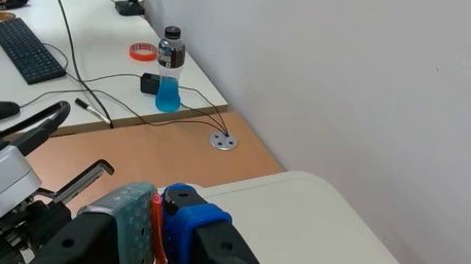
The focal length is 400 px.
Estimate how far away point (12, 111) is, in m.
1.011
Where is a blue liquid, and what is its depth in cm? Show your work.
Pixel: (168, 100)
Opposite edges: (168, 77), (168, 111)
Size in pixels = 111 − 77 = 34 px
True size ≈ 9.2 cm
Depth = focal length × true size ÷ size in pixels = 400 × 9.2 ÷ 34 = 108.2 cm
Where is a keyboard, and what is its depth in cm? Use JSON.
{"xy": [38, 66], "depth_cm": 116.6}
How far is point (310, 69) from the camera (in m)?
0.839
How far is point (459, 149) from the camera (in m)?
0.576
